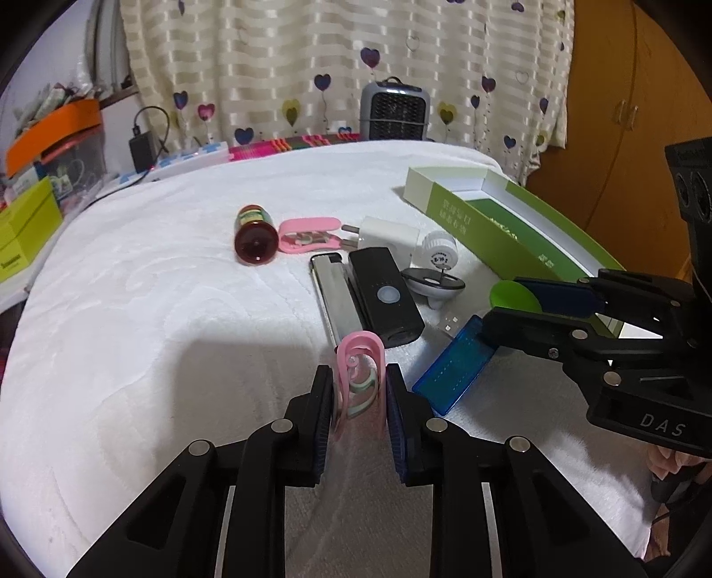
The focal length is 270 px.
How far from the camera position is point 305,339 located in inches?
5.94

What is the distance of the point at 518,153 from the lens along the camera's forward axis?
749mm

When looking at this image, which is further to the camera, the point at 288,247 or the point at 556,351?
the point at 288,247

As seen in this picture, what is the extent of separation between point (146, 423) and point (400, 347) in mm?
149

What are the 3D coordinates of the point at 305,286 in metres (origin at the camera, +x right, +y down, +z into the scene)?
(-0.032, -0.010, 0.178)

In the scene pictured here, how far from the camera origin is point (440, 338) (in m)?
0.16

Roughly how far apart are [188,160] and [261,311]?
14.10 inches

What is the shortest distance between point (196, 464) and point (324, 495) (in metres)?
0.06

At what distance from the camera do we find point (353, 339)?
11.8 centimetres

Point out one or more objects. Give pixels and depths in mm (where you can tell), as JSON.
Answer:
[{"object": "pink clip", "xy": [355, 351], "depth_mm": 120}, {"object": "wooden wardrobe", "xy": [623, 111]}]

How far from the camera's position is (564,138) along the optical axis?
649 mm

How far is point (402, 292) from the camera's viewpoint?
0.15 m

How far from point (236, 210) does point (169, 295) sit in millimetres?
114

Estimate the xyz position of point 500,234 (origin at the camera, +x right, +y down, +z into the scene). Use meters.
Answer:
(0.111, -0.051, 0.183)

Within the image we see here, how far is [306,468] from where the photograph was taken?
0.208 ft

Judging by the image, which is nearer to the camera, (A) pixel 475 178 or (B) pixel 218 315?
(B) pixel 218 315

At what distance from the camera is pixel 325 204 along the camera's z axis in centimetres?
25.3

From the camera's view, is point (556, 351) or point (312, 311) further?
point (312, 311)
